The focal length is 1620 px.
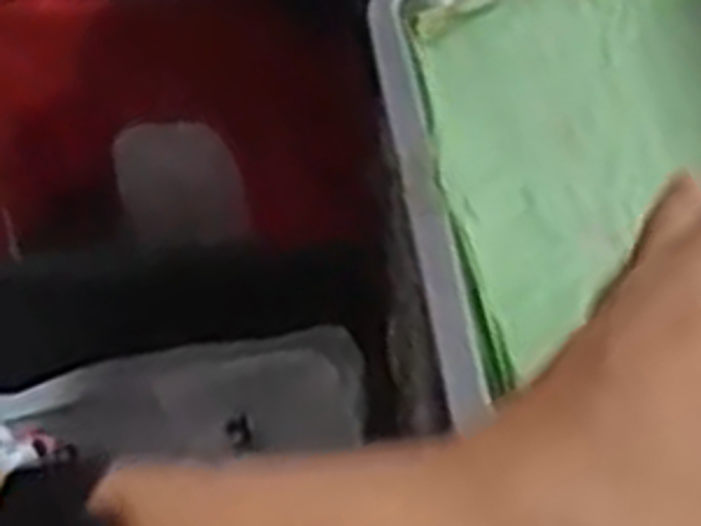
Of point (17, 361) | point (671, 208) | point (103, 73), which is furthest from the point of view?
point (103, 73)

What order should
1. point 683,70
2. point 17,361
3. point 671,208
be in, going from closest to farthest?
point 671,208 < point 683,70 < point 17,361

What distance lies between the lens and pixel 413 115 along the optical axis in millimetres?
571

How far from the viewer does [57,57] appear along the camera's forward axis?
1211mm

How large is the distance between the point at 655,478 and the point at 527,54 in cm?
29.9

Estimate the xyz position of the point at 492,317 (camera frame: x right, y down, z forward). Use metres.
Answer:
(0.045, 0.017, 0.517)

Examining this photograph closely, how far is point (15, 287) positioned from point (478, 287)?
0.342m

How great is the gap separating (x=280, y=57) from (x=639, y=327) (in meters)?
0.997

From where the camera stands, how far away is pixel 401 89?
58.7 cm

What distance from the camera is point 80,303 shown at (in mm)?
798

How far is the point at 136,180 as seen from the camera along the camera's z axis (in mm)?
1675

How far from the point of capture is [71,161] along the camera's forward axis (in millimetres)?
1578

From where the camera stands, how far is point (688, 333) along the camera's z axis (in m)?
0.363

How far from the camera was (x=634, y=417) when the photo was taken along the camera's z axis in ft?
1.176

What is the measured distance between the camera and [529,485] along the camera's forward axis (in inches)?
14.09

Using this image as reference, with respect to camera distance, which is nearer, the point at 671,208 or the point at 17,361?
the point at 671,208

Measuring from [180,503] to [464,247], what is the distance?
7.49 inches

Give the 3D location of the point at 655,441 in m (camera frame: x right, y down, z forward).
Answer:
(0.067, 0.040, 0.357)

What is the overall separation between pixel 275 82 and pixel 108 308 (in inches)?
23.94

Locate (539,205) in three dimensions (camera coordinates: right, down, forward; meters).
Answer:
(0.066, -0.020, 0.565)

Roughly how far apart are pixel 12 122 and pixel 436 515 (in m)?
0.993
